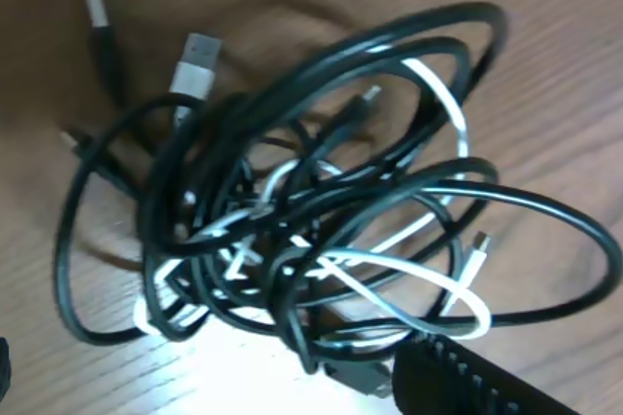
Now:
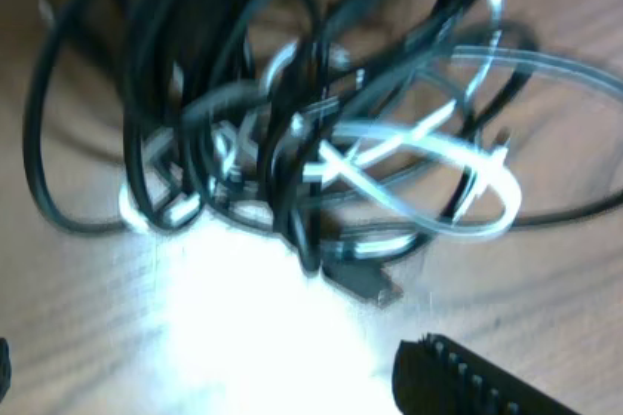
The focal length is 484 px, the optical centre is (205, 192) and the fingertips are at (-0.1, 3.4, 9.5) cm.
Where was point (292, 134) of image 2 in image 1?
[290, 248]
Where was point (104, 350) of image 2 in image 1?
out of view
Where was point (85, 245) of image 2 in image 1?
[101, 350]
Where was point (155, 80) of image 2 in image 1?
[168, 204]
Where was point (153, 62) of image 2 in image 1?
[168, 191]
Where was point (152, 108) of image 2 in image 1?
[165, 237]
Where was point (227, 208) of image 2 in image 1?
[230, 309]
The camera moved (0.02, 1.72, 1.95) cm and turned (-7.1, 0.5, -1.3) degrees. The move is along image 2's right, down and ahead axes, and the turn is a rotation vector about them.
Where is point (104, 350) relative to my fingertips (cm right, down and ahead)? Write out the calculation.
In image 1: out of view, so can't triangulate
Estimated depth ≈ 20.1 cm
Right of the camera = (x - centre x) · depth / focal length = (104 - 205) · 20.1 / 484 = -4.2 cm
Down from the camera = (y - centre y) · depth / focal length = (350 - 192) · 20.1 / 484 = 6.6 cm
From the fingertips = (right, down, depth) - fingertips = (-4.2, 6.6, 20.1) - (-0.1, 3.4, 9.5) = (-4.1, 3.2, 10.6) cm
Between the fingers? no
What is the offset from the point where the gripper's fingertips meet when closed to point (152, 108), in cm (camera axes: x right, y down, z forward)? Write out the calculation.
In image 1: (165, 237)
Lens distortion: small
With the camera's turn undone = (165, 237) rotated by (7.1, -0.5, 1.3) degrees = (161, 176)
Disparity in y = 176 - 108 = 68 px
Pixels from centre = 176 - 192 = -16 px
Depth = (focal length · move down - pixels from centre · move ahead) / disparity = (484 · 1.72 - (-16) · 1.95) / 68 = (832.48 - (-31.2)) / 68 = 863.68 / 68 = 12.7 cm
Right of the camera = (x - centre x) · depth / focal length = (152 - 205) · 12.7 / 484 = -1.4 cm
Down from the camera = (y - centre y) · depth / focal length = (108 - 192) · 12.7 / 484 = -2.2 cm
From the fingertips = (right, down, depth) - fingertips = (-1.4, -2.2, 12.7) - (-0.1, 3.4, 9.5) = (-1.3, -5.6, 3.2) cm
Between the fingers? no
